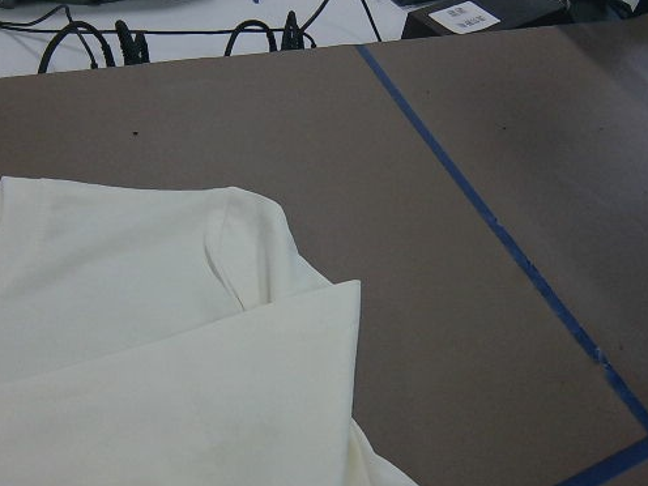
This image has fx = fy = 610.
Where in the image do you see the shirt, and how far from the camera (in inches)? (127, 383), 12 inches
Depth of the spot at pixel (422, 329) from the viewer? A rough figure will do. About 14 inches from the camera.
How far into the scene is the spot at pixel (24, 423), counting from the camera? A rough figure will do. Around 11 inches.
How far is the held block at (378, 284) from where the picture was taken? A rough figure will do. I can't find the held block in this picture.
